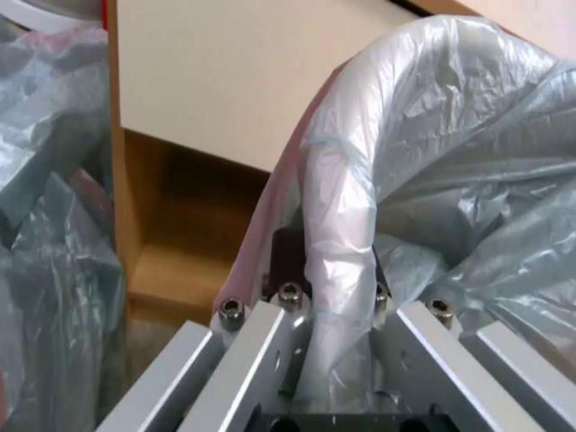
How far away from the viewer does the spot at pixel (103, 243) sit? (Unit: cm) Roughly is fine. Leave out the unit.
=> 37
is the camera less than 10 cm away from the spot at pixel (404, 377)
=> yep
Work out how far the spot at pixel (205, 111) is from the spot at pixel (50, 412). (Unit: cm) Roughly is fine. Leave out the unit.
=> 27
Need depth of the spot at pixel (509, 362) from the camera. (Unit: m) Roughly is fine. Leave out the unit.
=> 0.07
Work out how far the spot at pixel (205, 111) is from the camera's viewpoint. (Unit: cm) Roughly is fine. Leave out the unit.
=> 27
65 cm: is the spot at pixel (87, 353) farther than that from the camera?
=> nope
